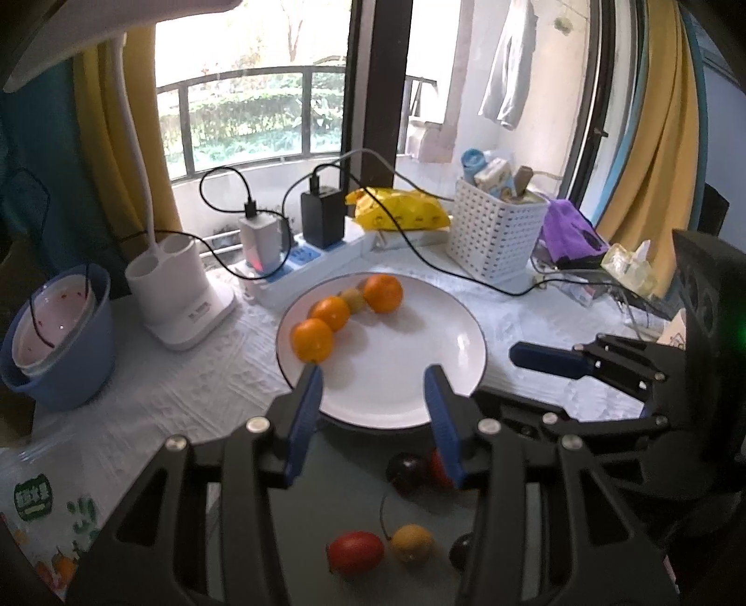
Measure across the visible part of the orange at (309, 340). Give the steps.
Real span ~ 3.5 cm
Edge pixels: (291, 340), (333, 340)
Apparent span = 333 - 291 = 42 px
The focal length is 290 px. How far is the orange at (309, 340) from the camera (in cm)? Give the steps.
Distance = focal length * real span / apparent span = 290 * 3.5 / 42 = 24.2 cm
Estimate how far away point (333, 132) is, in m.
0.42
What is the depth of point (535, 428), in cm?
10.7
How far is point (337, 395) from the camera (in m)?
0.21
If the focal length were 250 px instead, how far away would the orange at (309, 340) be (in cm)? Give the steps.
Distance = focal length * real span / apparent span = 250 * 3.5 / 42 = 20.8 cm
